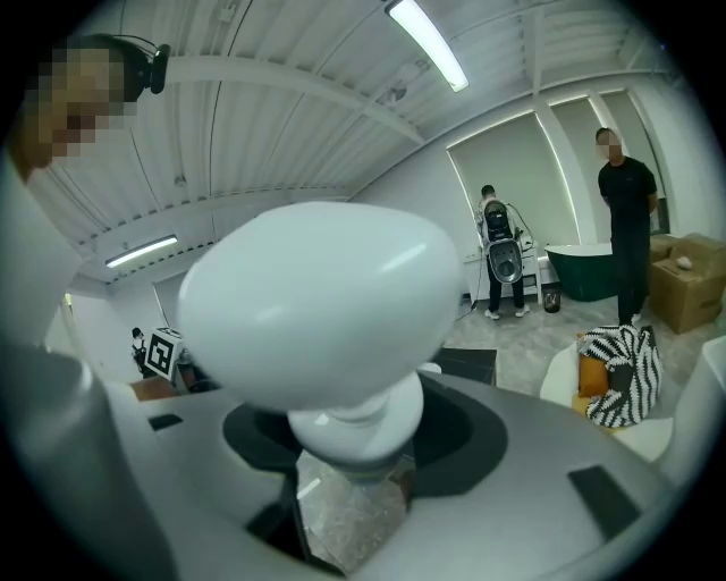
**Question:** Please identify which of the spot at pixel (322, 135) and the spot at pixel (438, 157) is nearest the camera.
**Answer:** The spot at pixel (322, 135)

**Question:** Please identify which of the spot at pixel (505, 301) and the spot at pixel (285, 149) is nearest the camera.
**Answer:** The spot at pixel (285, 149)

**Question:** Please identify which of the spot at pixel (339, 166) and the spot at pixel (222, 176) is nearest the camera.
**Answer:** The spot at pixel (222, 176)

**Question:** I want to know how far the spot at pixel (393, 178) is from the camera. Report lengths in meters.
**Answer:** 2.90m

**Question:** Estimate the distance that separates the spot at pixel (393, 178) and the spot at pixel (285, 149). Report lengths in meters.
**Answer:** 2.03m

**Question:** How far apart are the spot at pixel (438, 157) and the spot at pixel (339, 166) in real space, point to point (meters)?
**Answer:** 1.63m

